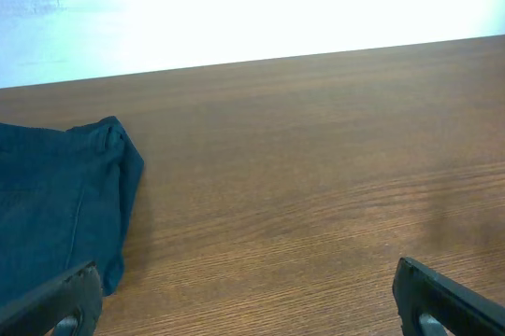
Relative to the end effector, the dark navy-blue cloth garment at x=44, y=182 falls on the left.
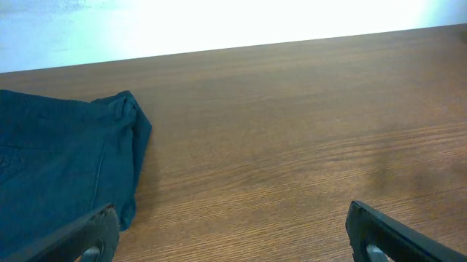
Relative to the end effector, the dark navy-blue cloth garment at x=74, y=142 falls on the left.
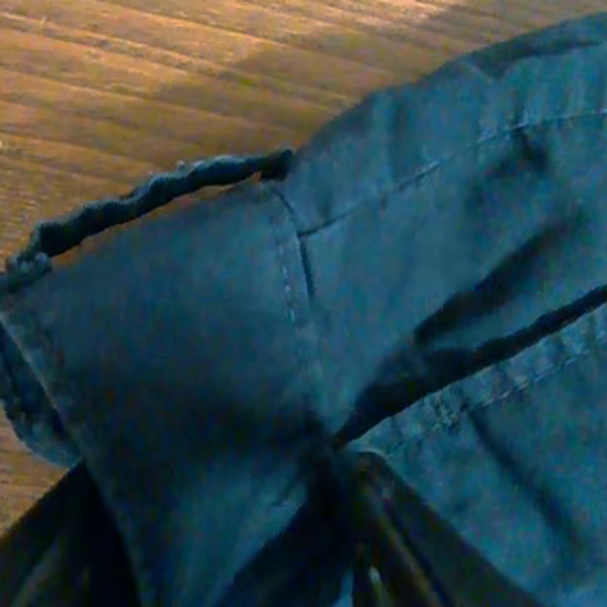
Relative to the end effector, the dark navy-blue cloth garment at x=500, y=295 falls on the right.
